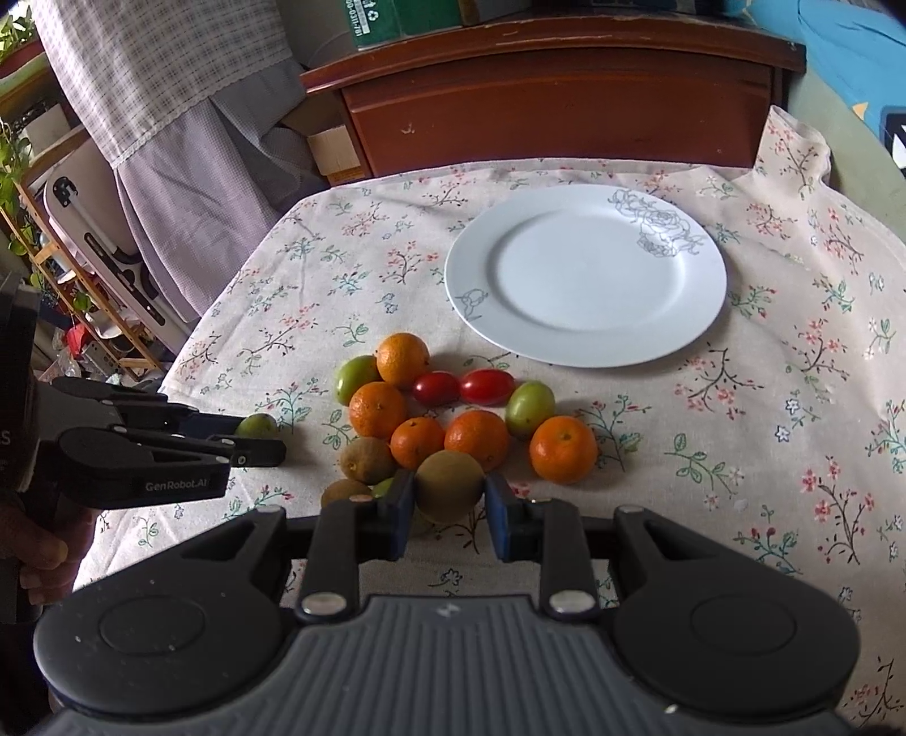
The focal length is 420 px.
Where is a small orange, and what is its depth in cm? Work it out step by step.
Position in the image: (561, 448)
Endpoints: (529, 450), (598, 450)
Apparent size = 598 − 529 = 69 px
True size ≈ 3.3 cm
Distance from the camera = focal length × true size / apparent size = 420 × 3.3 / 69 = 20.1 cm
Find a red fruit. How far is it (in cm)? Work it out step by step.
Position in the image: (439, 386)
Endpoints: (412, 390), (459, 386)
Apparent size = √((459 − 412)² + (390 − 386)²) = 47 px
True size ≈ 2.7 cm
Distance from the camera = focal length × true size / apparent size = 420 × 2.7 / 47 = 24.1 cm
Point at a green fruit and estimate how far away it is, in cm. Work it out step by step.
Position in the image: (533, 405)
Endpoints: (513, 393), (541, 423)
Apparent size = √((541 − 513)² + (423 − 393)²) = 41 px
True size ≈ 2.1 cm
Distance from the camera = focal length × true size / apparent size = 420 × 2.1 / 41 = 21.5 cm
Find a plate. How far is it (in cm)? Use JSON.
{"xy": [573, 274], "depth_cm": 28.5}
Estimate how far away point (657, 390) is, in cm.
21.6
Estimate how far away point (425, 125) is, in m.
0.37
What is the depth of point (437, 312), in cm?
29.9
